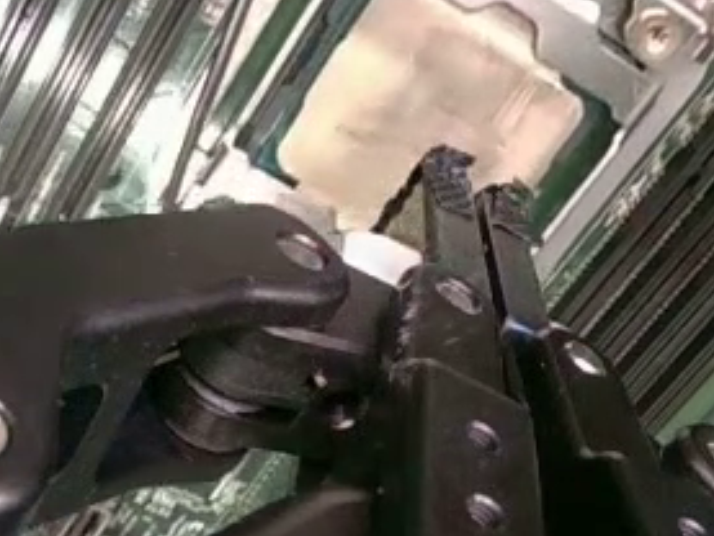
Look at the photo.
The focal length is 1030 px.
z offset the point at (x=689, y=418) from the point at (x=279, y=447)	0.11 m.
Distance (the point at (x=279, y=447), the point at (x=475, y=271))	0.04 m.
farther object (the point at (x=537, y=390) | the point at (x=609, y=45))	The point at (x=609, y=45).
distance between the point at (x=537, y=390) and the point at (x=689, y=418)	0.11 m.
